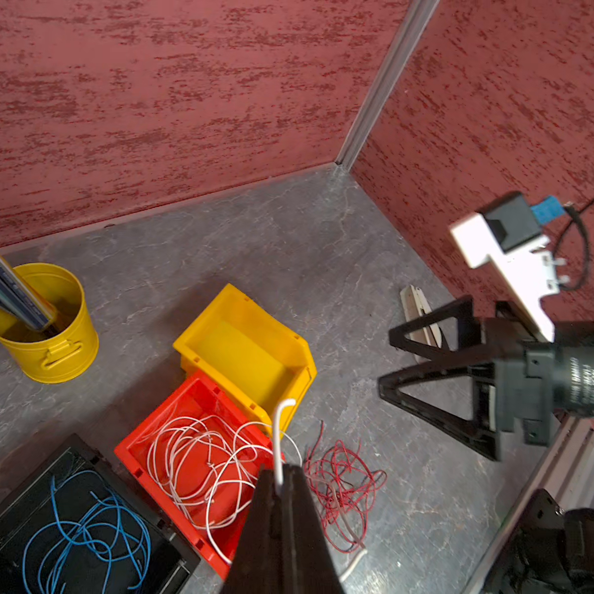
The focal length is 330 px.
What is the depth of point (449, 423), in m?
0.218
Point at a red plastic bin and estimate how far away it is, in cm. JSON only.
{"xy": [200, 401], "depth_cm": 44.6}
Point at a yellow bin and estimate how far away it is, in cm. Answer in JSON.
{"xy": [236, 343], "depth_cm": 52.4}
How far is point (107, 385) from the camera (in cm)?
44.1
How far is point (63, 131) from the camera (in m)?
0.436
